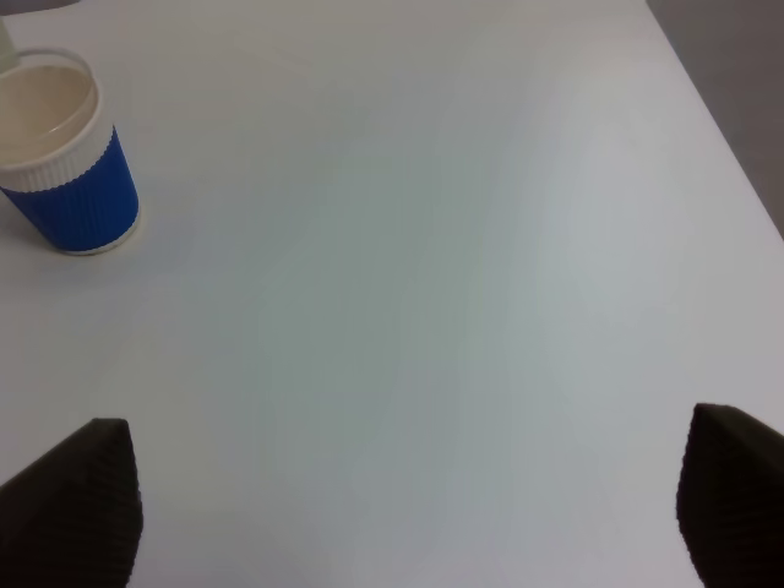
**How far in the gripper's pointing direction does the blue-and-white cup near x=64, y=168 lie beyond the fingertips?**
28.0 centimeters

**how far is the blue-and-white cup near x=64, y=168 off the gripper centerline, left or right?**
17.0 centimeters left

